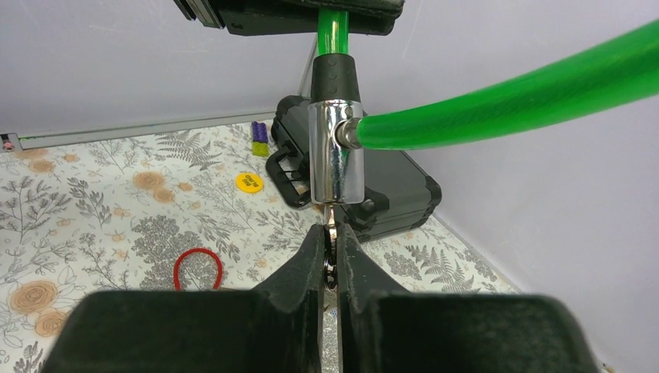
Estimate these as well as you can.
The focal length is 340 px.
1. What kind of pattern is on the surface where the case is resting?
Flowers and leafy plants
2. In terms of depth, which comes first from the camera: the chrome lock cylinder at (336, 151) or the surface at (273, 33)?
The chrome lock cylinder at (336, 151).
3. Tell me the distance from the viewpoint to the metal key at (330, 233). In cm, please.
13.0 centimeters.
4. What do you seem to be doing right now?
Handling a key in a cable lock
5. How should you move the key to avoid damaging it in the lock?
Keep it straight and move it gently
